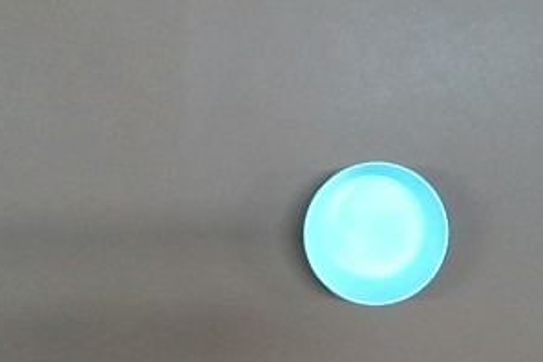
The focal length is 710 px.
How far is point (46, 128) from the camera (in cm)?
62.6
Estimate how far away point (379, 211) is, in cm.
62.0
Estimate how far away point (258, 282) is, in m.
0.639
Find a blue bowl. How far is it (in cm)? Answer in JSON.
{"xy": [375, 220], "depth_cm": 62.1}
